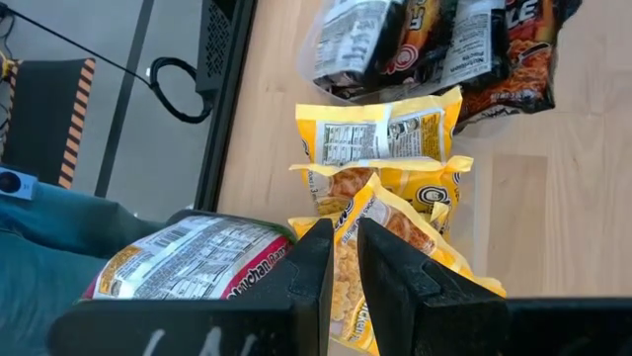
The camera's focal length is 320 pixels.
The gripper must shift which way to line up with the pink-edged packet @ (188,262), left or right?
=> Left, judging by the image.
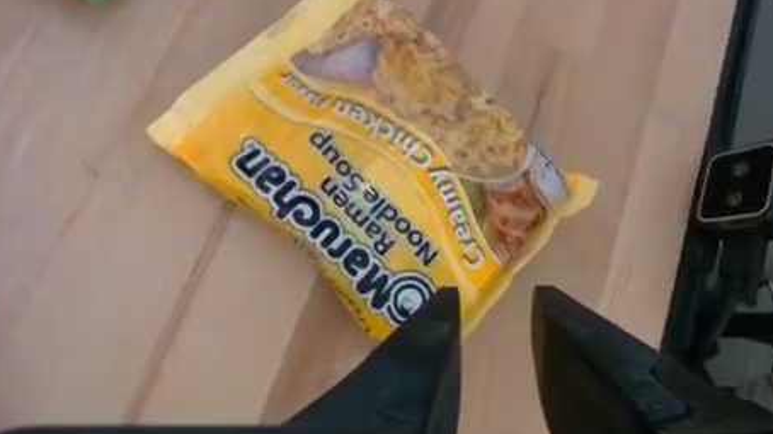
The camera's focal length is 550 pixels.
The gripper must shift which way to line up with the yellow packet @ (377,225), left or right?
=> Left, judging by the image.
